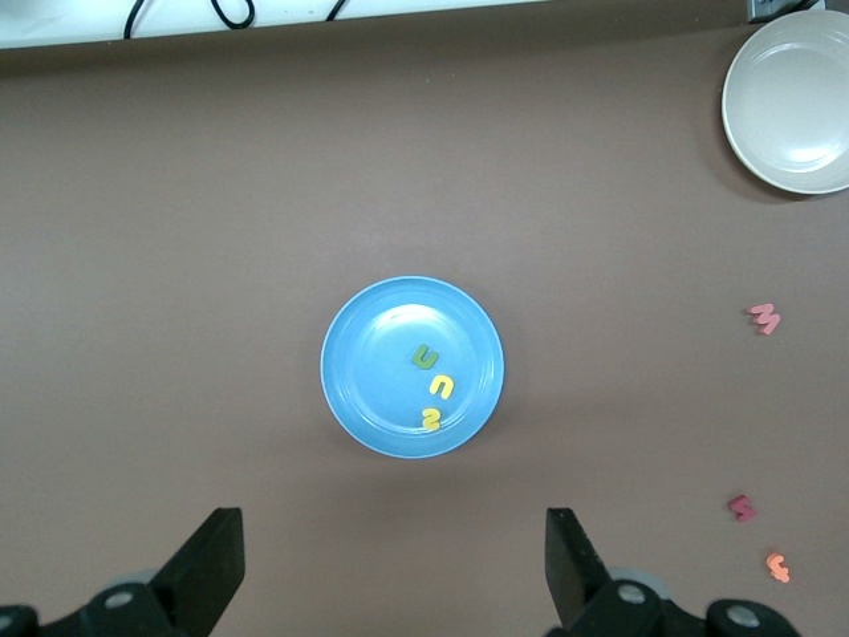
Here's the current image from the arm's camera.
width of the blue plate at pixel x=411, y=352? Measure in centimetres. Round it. about 20 centimetres
